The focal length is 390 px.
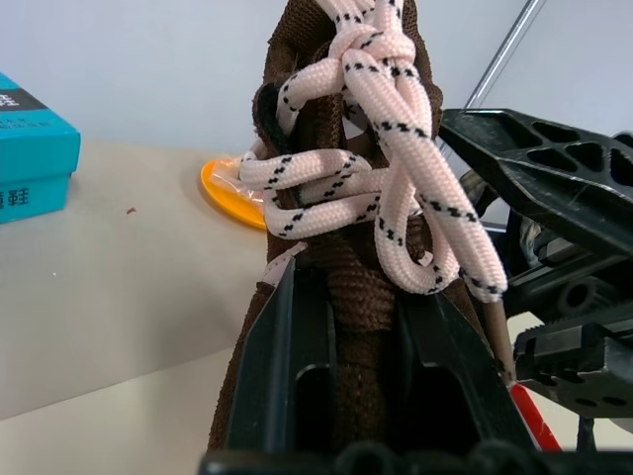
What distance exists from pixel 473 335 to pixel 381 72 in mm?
48

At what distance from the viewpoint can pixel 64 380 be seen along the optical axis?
0.259 metres

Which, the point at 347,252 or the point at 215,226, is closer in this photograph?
the point at 347,252

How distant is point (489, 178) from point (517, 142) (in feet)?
0.042

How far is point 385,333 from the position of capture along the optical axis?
6.7 cm

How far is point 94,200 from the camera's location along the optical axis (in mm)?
420

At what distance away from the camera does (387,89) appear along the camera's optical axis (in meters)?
0.066

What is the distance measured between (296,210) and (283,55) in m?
0.042

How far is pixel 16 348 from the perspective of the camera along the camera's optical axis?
10.38 inches

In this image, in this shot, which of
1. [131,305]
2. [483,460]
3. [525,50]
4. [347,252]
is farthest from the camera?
[525,50]

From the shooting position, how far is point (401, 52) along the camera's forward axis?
72 mm

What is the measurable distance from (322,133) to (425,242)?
3.0 cm

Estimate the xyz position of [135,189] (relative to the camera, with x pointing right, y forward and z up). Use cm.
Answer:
(-21.9, 46.7, 5.9)

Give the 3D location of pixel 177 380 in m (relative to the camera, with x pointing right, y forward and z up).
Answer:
(-0.105, 0.292, -0.107)

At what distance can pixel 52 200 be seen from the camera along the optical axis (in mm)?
371

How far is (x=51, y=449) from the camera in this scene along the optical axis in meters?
0.224

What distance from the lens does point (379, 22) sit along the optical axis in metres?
0.077

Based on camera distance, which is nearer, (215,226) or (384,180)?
(384,180)

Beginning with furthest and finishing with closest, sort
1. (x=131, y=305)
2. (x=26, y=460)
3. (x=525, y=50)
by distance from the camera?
(x=525, y=50) > (x=131, y=305) > (x=26, y=460)

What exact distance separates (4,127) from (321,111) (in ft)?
1.121

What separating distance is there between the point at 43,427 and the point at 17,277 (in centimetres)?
13.6

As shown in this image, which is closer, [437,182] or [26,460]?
[437,182]

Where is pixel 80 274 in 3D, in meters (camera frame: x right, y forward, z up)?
(-0.206, 0.336, -0.031)
